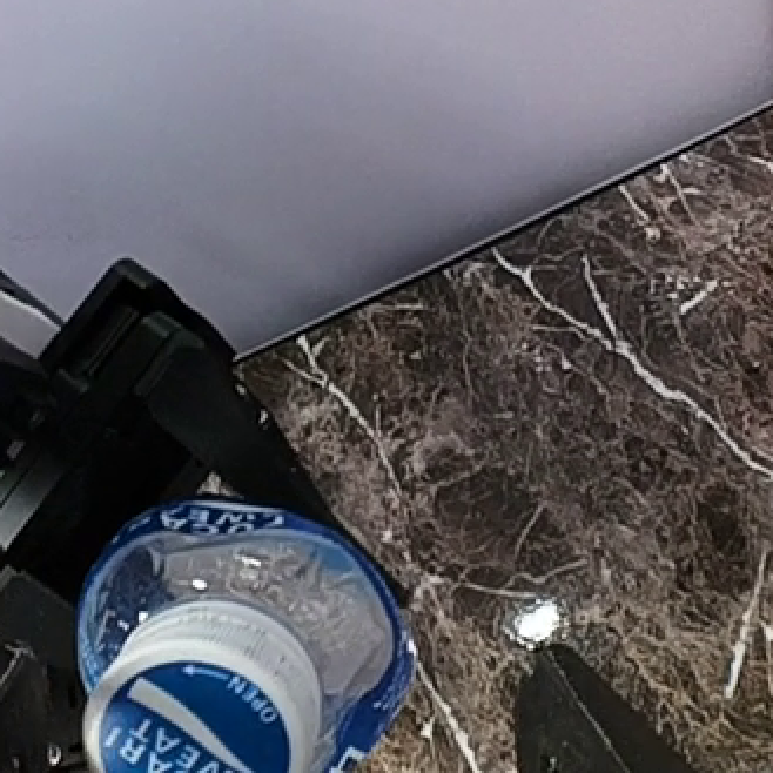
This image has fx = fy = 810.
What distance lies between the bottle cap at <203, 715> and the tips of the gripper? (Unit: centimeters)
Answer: 1.2 cm
